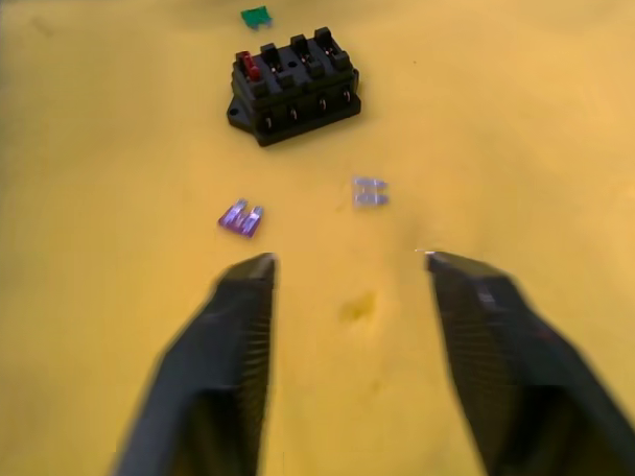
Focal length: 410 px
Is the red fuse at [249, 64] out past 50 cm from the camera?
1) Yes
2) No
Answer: 2
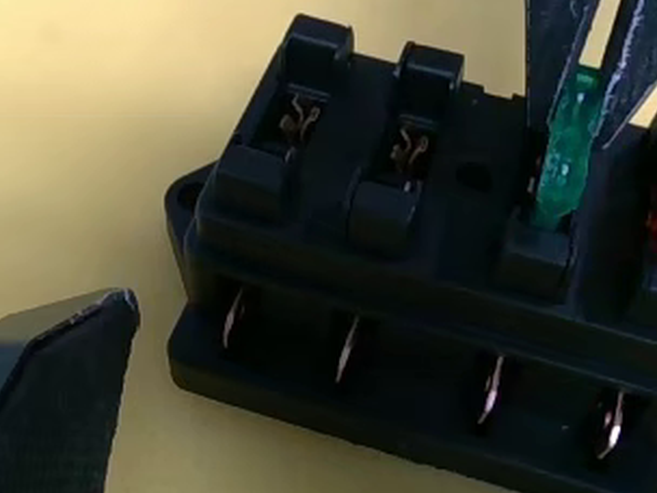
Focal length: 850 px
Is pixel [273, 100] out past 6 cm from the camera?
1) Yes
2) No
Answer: 1
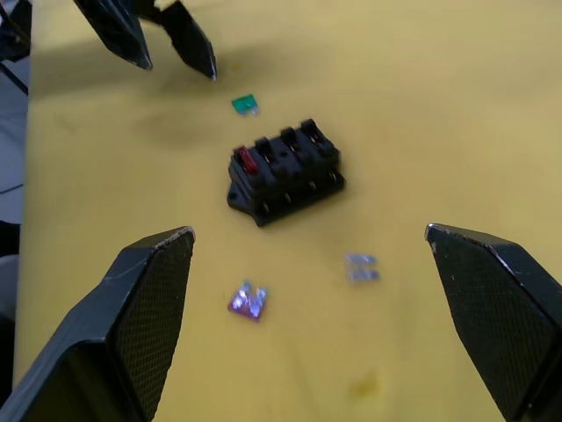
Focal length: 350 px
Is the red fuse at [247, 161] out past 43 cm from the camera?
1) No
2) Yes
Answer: 1
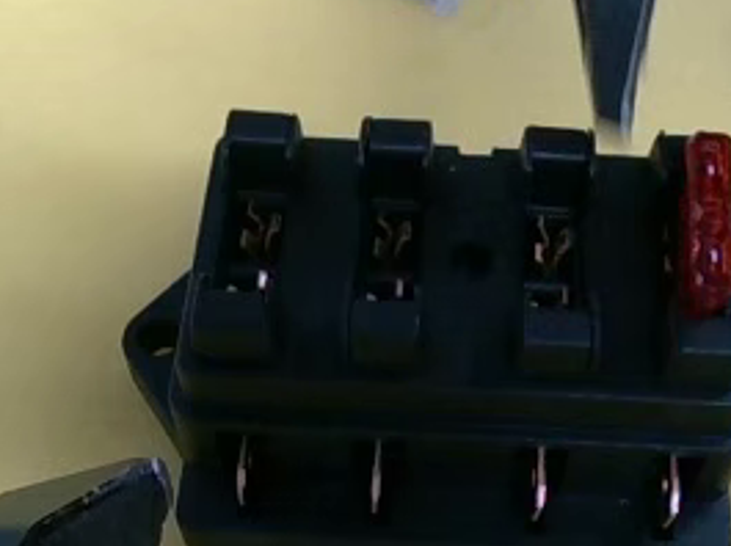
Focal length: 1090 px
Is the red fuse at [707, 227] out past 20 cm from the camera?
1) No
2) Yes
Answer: 1
